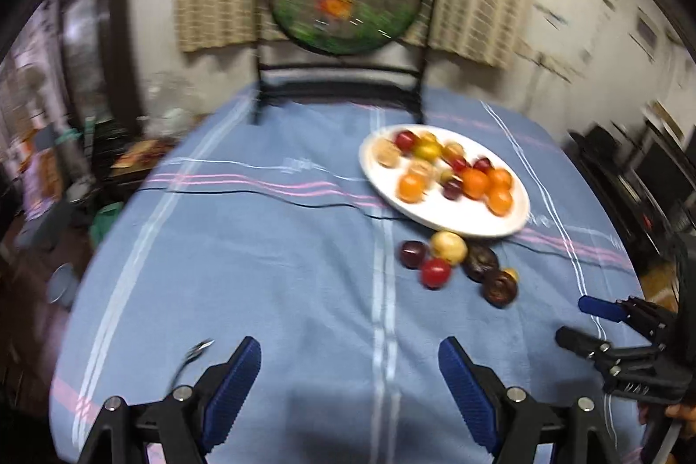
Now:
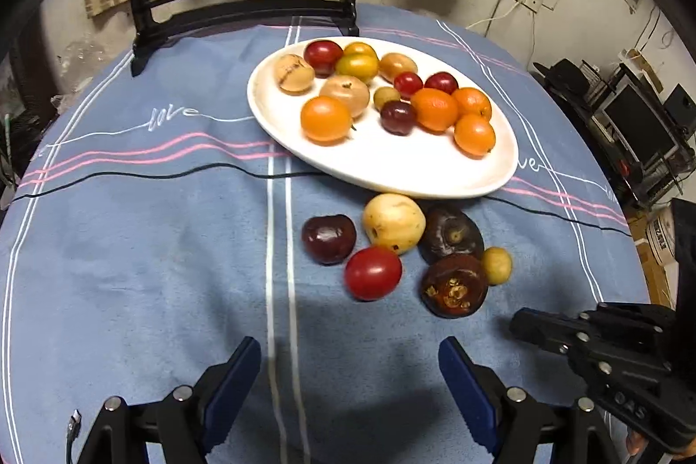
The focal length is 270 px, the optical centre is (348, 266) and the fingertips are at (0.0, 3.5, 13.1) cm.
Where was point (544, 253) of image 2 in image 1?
[546, 279]
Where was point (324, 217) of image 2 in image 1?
[409, 241]
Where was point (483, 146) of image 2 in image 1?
[504, 208]
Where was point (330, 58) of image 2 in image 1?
[411, 145]
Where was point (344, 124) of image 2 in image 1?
[421, 191]
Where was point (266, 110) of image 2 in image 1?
[373, 176]
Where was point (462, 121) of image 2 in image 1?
[492, 191]
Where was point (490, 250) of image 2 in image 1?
[507, 269]
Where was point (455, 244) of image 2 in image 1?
[483, 263]
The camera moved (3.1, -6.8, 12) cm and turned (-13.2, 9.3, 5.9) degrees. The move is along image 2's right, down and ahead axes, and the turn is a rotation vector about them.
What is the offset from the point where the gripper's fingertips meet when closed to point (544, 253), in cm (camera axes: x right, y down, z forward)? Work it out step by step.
Match in image 1: (546, 279)
Lens distortion: too large to triangulate
Estimated depth ≈ 19.9 cm
Right of the camera ≈ 18.0 cm
Down from the camera ≈ -1.2 cm
Offset = (right, down, depth) - fingertips = (18.0, -1.2, 19.9) - (0.0, 3.5, 13.1) = (18.0, -4.7, 6.8) cm
Is that point where the fingertips would close? no
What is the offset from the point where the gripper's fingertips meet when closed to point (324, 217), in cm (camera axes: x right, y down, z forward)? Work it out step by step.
Match in image 1: (409, 241)
Lens distortion: small
Without the rotation = (409, 241) rotated by (13.2, -9.3, -5.9) degrees = (360, 173)
Disparity in y = 173 - 217 = -44 px
Pixels from centre = 173 - 266 = -93 px
Depth = (focal length * move down - pixels from centre * move ahead) / disparity = (270 * (-6.8) - (-93) * 12) / (-44) = (-1836 - (-1116)) / (-44) = -720 / (-44) = 16.4 cm
Right of the camera = (x - centre x) * depth / focal length = (324 - 348) * 16.4 / 270 = -1.5 cm
Down from the camera = (y - centre y) * depth / focal length = (217 - 266) * 16.4 / 270 = -3.0 cm
Offset = (right, down, depth) - fingertips = (-1.5, -3.0, 16.4) - (0.0, 3.5, 13.1) = (-1.5, -6.5, 3.3) cm
Is that point where the fingertips would close? no
